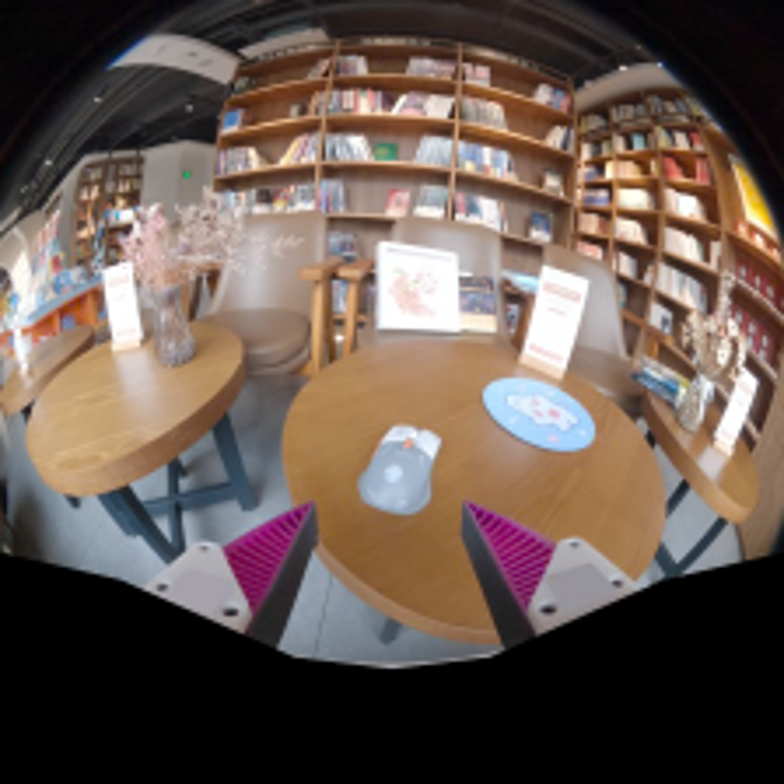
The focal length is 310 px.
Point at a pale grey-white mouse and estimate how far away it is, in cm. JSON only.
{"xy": [404, 463], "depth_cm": 28.5}
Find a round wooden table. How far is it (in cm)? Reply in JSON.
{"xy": [386, 554], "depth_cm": 23.9}
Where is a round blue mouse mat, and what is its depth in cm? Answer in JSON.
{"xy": [540, 414], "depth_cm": 44.5}
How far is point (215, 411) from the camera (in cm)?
41.0
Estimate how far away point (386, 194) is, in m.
1.861
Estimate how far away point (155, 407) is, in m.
0.358
